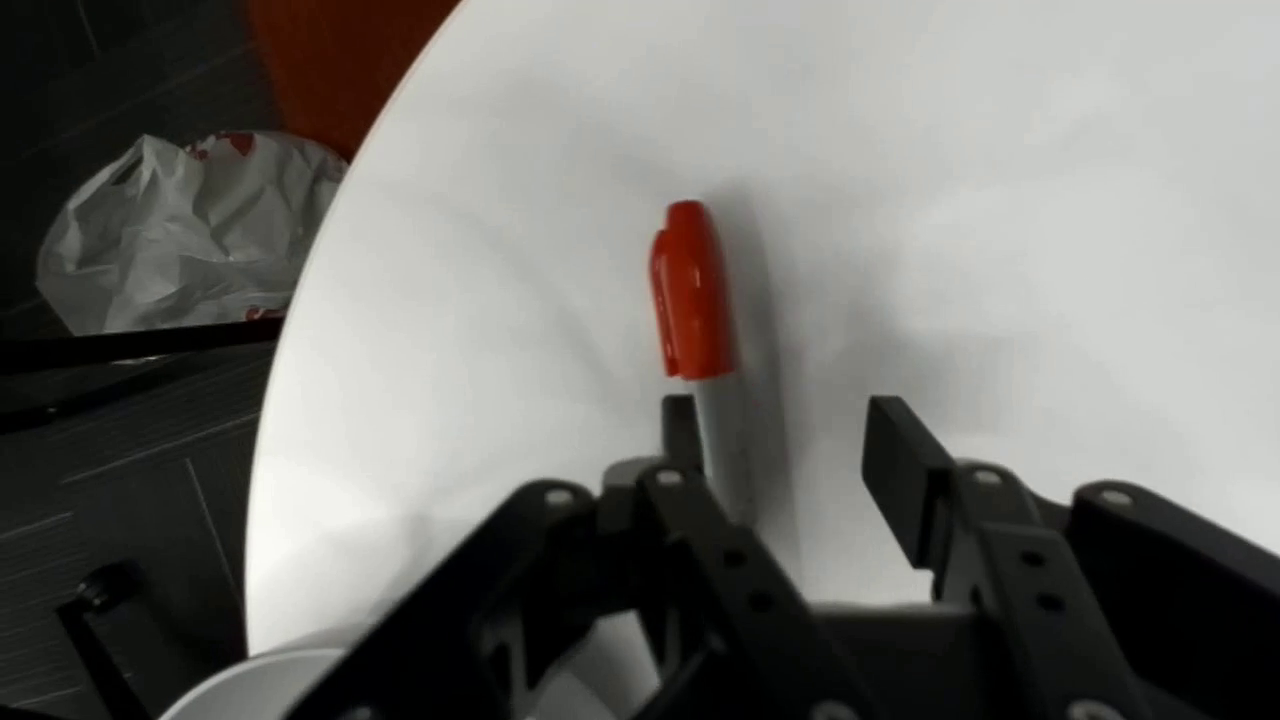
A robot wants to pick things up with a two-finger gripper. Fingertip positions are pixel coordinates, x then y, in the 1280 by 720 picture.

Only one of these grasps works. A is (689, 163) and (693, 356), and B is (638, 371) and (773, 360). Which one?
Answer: B

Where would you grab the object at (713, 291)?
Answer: [[633, 368], [780, 347]]

